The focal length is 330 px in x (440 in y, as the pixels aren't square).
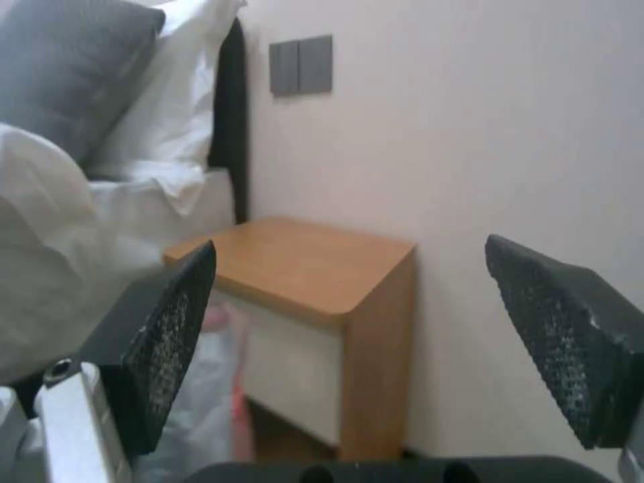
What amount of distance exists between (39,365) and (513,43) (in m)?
0.865

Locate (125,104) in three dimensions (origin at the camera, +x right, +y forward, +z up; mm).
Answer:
(-314, 516, 163)

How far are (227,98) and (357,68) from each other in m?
0.344

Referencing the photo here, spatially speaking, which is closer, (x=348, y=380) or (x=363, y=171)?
(x=348, y=380)

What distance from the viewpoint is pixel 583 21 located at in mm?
502

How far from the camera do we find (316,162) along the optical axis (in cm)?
79.2

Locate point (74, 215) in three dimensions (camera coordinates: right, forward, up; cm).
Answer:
(-36.3, 47.4, 2.9)

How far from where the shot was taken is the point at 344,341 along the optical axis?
439 millimetres

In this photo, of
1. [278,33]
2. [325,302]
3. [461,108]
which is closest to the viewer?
[325,302]

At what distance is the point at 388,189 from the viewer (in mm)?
710

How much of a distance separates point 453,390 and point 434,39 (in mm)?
543

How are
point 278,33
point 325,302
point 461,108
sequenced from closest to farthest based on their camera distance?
point 325,302, point 461,108, point 278,33

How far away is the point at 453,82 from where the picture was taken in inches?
24.36

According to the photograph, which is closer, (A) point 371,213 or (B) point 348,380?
(B) point 348,380

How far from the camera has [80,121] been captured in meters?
0.469

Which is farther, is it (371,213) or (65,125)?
(371,213)

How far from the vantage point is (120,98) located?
19.81 inches

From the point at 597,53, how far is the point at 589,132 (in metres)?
0.089

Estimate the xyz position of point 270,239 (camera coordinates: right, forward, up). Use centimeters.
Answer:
(-11.1, 69.2, 0.3)

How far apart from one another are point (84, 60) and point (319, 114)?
1.489 feet

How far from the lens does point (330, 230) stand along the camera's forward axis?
2.516ft

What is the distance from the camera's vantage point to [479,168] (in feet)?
2.001

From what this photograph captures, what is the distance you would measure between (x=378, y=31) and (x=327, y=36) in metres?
0.123
